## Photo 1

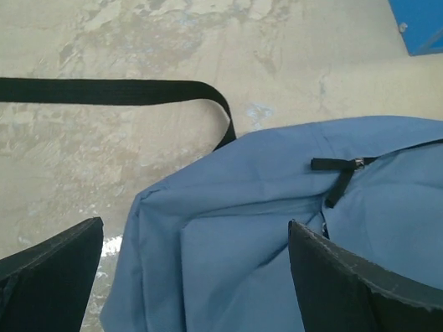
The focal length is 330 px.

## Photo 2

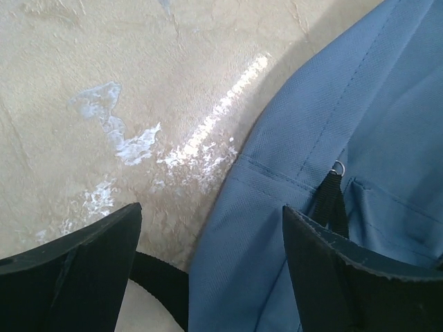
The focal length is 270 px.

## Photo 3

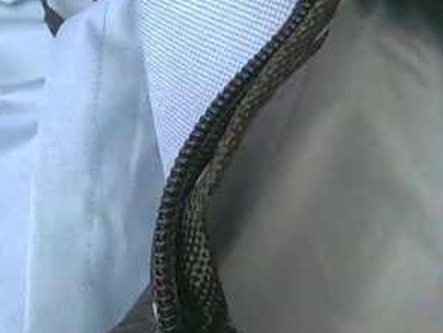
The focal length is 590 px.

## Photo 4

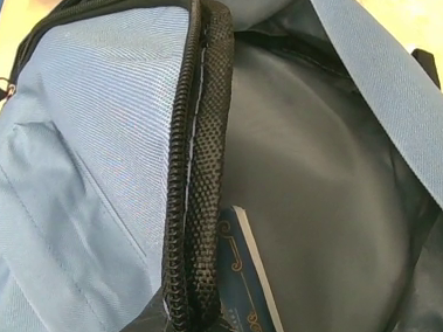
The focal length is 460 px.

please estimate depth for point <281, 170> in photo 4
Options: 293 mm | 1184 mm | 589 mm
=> 293 mm
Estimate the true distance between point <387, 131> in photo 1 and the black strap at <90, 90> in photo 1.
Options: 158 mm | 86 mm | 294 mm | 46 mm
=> 294 mm
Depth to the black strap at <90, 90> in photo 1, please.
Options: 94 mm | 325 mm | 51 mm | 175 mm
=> 325 mm
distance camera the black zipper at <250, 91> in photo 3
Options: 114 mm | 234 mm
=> 114 mm
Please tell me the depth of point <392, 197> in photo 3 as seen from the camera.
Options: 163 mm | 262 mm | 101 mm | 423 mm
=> 262 mm
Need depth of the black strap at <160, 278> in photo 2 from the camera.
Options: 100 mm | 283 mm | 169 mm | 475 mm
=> 169 mm
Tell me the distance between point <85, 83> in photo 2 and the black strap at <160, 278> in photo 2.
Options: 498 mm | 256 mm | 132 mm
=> 132 mm
